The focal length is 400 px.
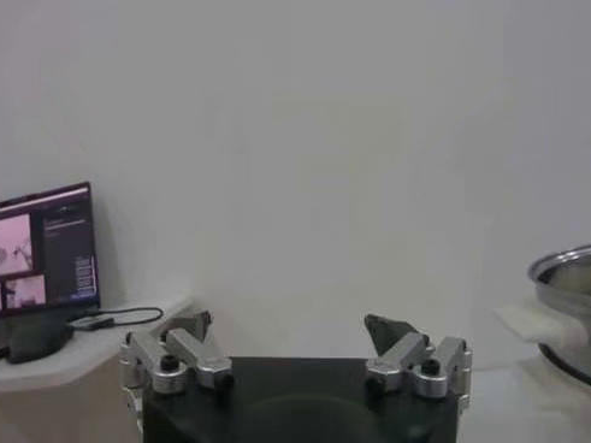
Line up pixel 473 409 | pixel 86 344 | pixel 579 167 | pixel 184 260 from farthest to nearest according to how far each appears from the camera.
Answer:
pixel 184 260 → pixel 579 167 → pixel 473 409 → pixel 86 344

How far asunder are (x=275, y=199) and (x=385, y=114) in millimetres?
243

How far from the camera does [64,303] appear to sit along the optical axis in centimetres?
76.2

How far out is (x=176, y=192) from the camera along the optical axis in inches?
30.20

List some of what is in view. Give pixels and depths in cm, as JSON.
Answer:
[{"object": "laptop", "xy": [25, 258], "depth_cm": 78.8}]

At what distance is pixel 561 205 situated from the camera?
2.107ft

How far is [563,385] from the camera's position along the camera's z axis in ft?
1.137

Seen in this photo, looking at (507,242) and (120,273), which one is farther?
(120,273)

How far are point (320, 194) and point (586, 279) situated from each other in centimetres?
39.9

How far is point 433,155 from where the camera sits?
2.223 ft

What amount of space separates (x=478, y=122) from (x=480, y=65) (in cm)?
9.2

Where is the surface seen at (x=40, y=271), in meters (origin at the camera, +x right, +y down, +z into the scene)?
(-0.524, 0.102, 0.778)

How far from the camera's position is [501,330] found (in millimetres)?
663

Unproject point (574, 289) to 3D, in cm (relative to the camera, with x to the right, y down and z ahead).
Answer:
(30.3, 7.4, 44.4)

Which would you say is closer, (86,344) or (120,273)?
(86,344)

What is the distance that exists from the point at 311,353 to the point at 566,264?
43.0 cm

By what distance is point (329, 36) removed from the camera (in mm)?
708

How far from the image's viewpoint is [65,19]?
80.7 centimetres
